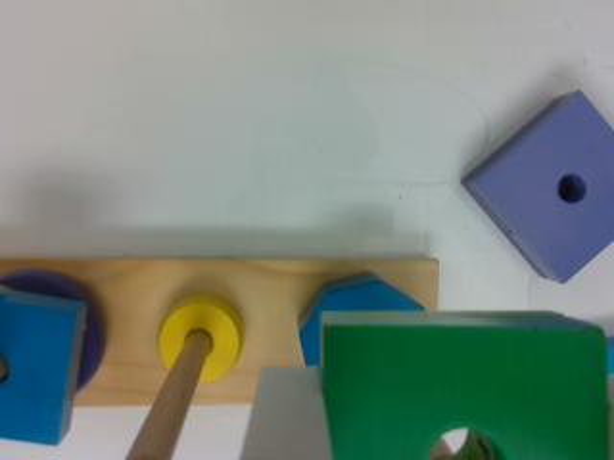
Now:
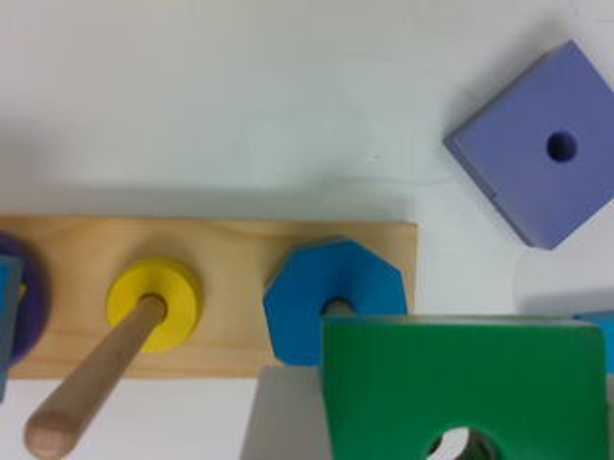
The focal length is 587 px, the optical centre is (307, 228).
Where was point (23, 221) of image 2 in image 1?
[82, 264]
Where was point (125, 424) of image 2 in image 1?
hidden
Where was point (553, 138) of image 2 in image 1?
[564, 180]
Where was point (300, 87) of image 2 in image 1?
[328, 135]
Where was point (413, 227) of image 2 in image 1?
[435, 262]
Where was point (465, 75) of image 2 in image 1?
[481, 121]
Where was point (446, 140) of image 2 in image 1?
[464, 182]
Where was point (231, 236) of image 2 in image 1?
[268, 274]
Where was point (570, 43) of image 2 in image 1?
[579, 93]
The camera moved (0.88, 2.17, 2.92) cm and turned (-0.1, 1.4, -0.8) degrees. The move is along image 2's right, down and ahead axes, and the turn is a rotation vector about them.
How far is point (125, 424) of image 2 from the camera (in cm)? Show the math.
Same point in image 1: hidden, so can't triangulate
Depth ≈ 33.1 cm
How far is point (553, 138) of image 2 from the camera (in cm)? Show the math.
Same point in image 1: (564, 180)
Lens distortion: small
With the camera's turn undone = (564, 180) rotated by (0.1, -1.4, 0.8) degrees = (548, 183)
Shift in y = 183 - 138 = 45 px
Pixels from centre = 183 - 228 = -45 px
Depth = (focal length × move down - pixels from centre × move ahead) / shift = (587 × 2.17 - (-45) × 2.92) / 45 = (1273.79 - (-131.4)) / 45 = 1405.19 / 45 = 31.2 cm
